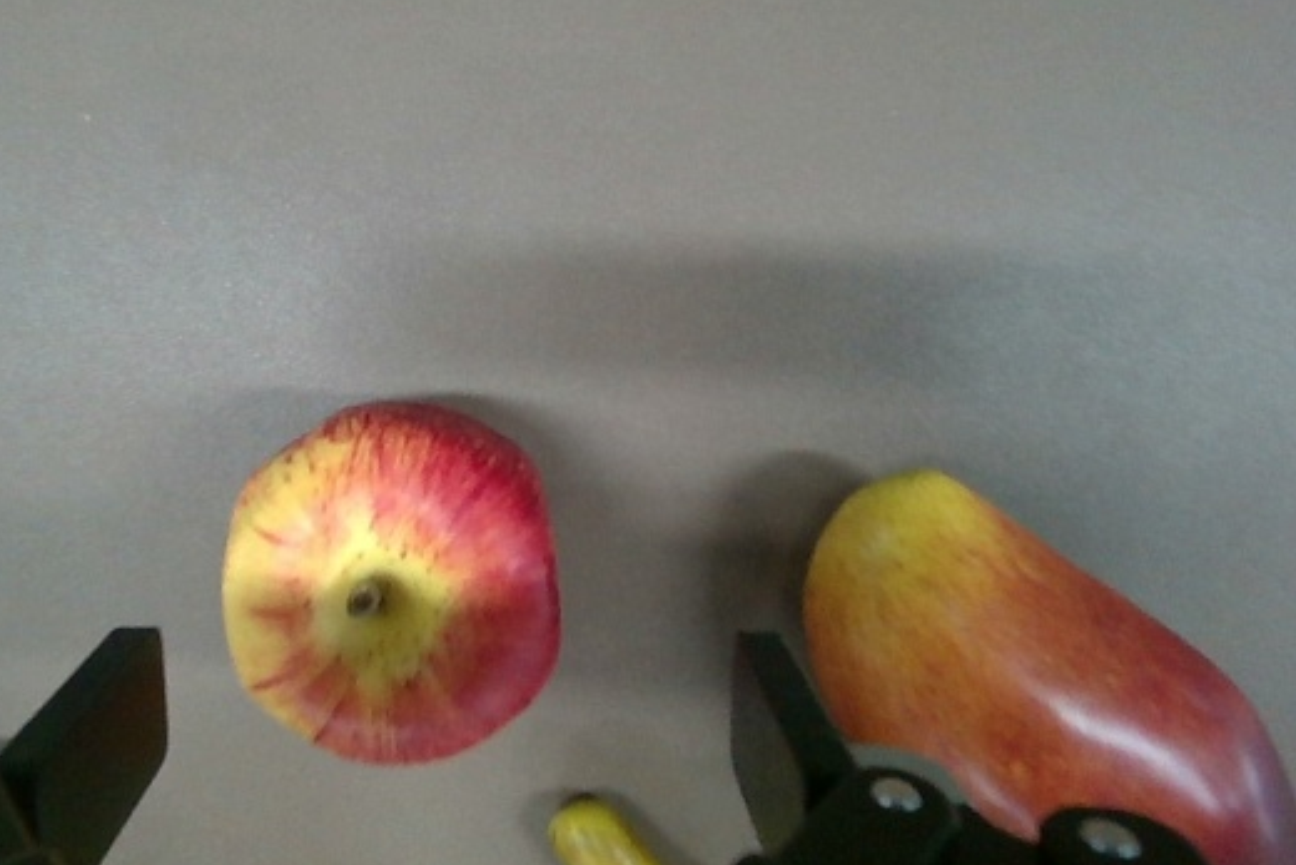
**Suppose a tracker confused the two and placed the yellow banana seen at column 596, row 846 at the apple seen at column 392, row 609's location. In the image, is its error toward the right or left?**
left

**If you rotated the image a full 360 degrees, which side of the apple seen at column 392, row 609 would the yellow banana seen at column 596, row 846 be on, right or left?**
right

